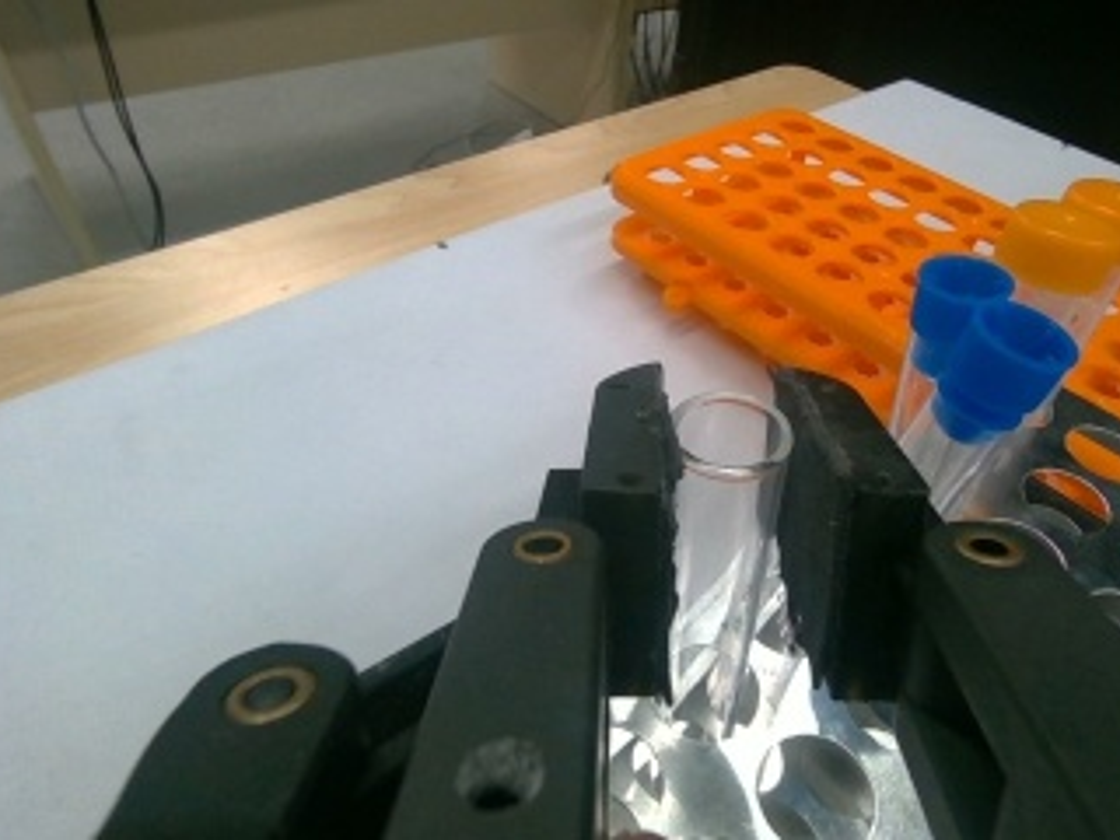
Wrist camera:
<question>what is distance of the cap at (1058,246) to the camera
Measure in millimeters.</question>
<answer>Maybe 140 millimeters.</answer>
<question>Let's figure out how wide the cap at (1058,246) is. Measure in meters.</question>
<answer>It measures about 0.020 meters.</answer>
